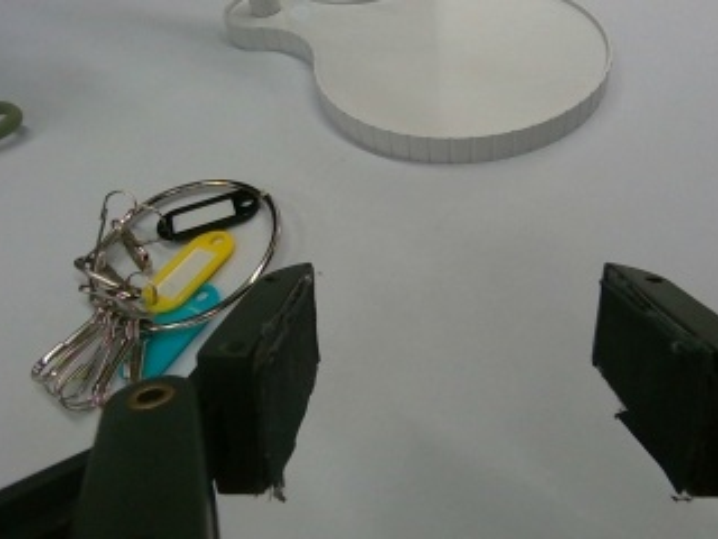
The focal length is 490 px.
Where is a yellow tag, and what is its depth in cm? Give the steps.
Pixel: (203, 257)
Edge pixels: (148, 310), (226, 232)
Span in pixels = sqrt((226 - 148)^2 + (310 - 232)^2) = 110 px
Physical span: about 4.7 cm
Depth = focal length * physical span / span in pixels = 490 * 4.7 / 110 = 20.9 cm
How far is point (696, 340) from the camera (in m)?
0.07
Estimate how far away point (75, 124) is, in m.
0.29
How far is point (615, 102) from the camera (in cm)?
26.2
